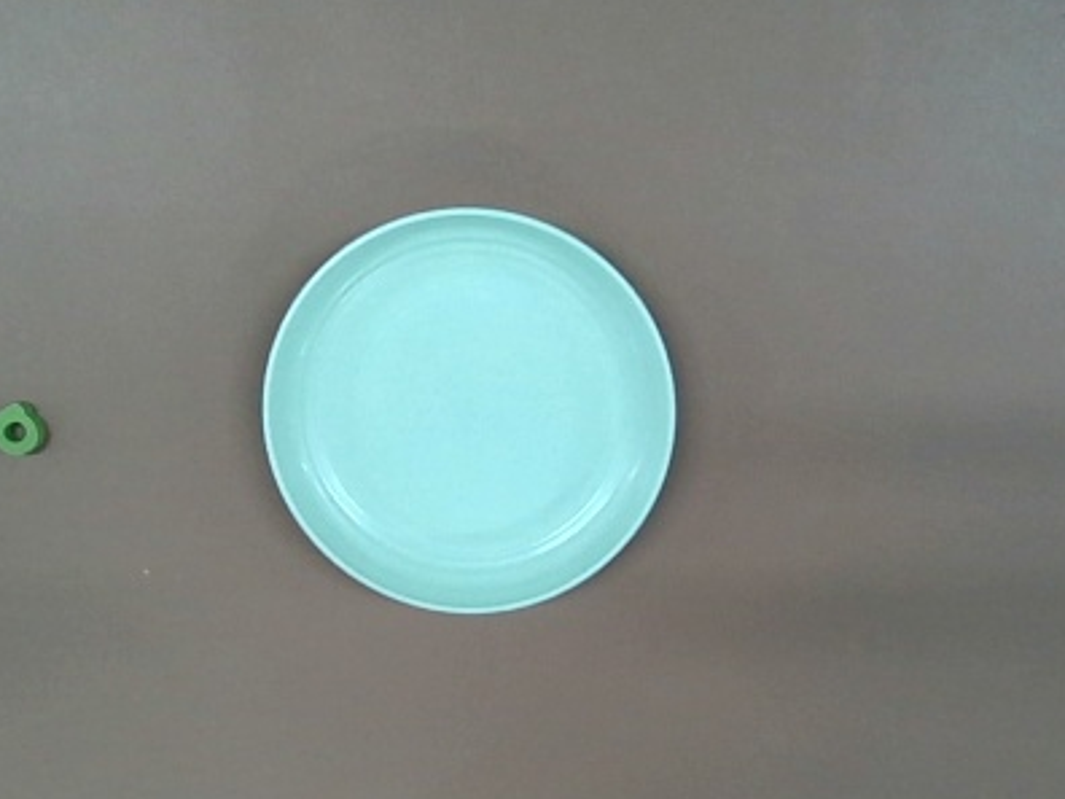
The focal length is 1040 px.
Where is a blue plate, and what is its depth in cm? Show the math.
Pixel: (469, 396)
Edges: (264, 411), (673, 411)
Size in the image = 673 - 264 = 409 px
Real size: about 19.7 cm
Distance = focal length * real size / size in the image = 1040 * 19.7 / 409 = 50.1 cm
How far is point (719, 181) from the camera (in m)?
0.491
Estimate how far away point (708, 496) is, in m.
0.534
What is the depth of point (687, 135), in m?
0.486
